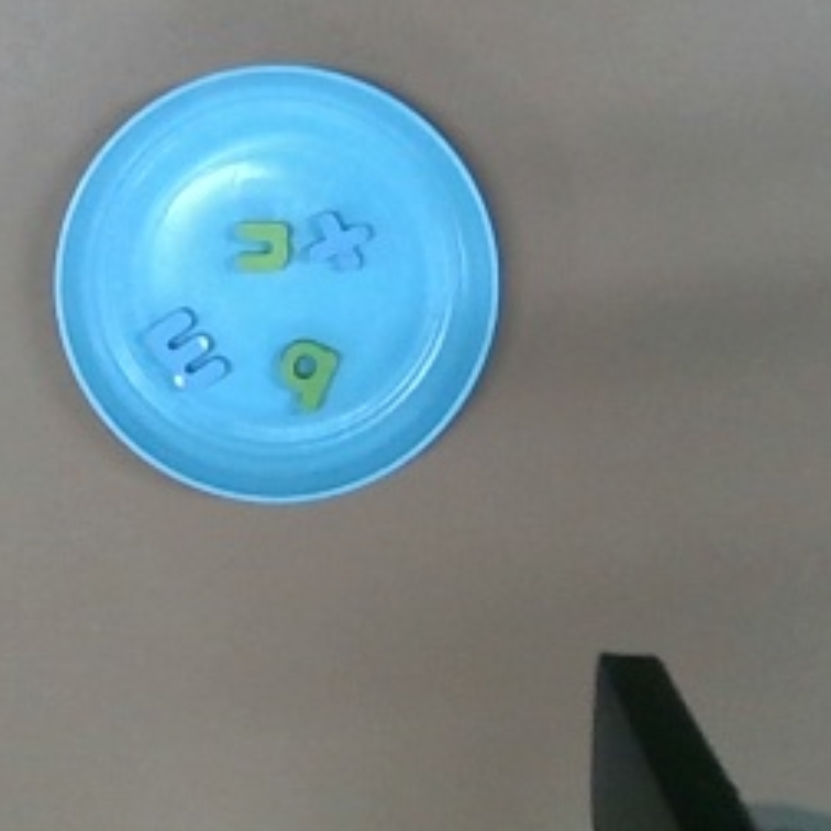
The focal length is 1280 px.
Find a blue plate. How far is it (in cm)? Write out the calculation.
Location: (275, 281)
Endpoints: (57, 283), (496, 283)
Size in the image = 496 - 57 = 439 px
Physical size ≈ 19.9 cm
Depth = focal length * physical size / size in the image = 1280 * 19.9 / 439 = 58.0 cm
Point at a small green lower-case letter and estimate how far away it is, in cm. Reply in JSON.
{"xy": [305, 364], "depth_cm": 60.0}
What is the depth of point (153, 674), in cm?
62.7
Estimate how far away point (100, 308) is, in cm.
59.1
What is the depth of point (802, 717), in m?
0.633
